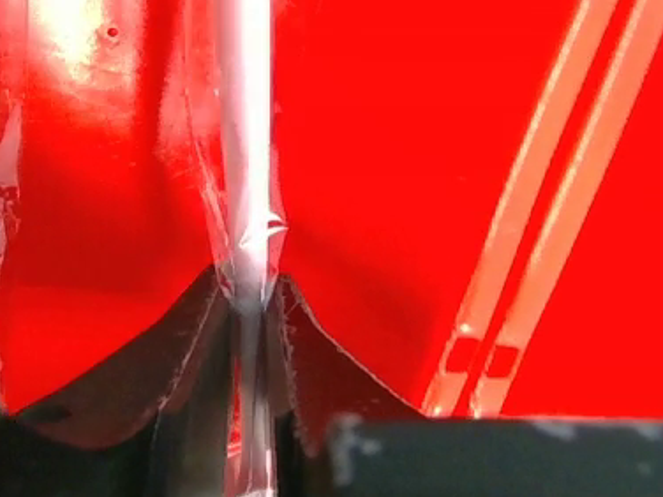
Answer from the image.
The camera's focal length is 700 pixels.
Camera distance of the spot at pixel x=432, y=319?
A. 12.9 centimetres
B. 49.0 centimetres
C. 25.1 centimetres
A.
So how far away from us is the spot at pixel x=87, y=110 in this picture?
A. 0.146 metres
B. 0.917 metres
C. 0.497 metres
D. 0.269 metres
A.
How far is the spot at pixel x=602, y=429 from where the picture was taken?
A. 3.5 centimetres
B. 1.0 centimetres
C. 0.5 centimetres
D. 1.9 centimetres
A.
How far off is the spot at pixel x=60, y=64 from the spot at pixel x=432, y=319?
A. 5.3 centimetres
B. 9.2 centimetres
B.
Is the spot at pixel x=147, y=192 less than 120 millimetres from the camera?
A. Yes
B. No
B.
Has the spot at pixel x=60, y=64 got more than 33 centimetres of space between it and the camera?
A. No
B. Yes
A.
